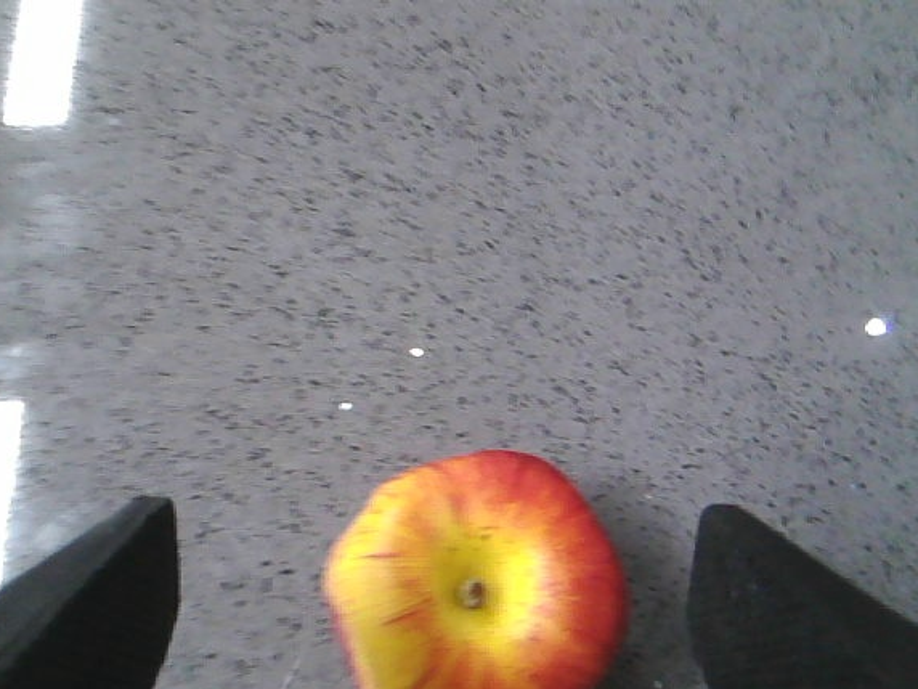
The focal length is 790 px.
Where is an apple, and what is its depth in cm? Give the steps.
Position in the image: (477, 593)
Edge pixels: (340, 638), (615, 554)
Size in pixels = √((615 − 340)² + (638 − 554)²) = 288 px
Real size ≈ 6.4 cm
Depth = focal length × real size / size in pixels = 790 × 6.4 / 288 = 17.6 cm
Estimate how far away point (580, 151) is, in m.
0.29
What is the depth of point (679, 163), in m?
0.29
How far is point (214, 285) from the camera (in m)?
0.26
